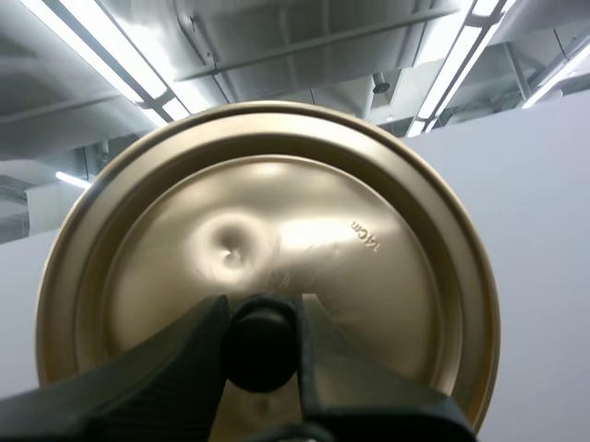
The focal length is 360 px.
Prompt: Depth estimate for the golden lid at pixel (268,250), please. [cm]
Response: Maybe 15.2 centimeters.

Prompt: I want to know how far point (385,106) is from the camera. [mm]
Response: Looks like 3418 millimeters.

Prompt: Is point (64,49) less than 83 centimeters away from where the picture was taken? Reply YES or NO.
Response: NO

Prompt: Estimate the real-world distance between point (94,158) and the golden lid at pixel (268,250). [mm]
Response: Somewhere around 4077 millimeters.

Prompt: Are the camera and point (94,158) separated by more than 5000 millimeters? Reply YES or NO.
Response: NO

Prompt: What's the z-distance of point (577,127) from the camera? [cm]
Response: Approximately 41.7 centimeters.

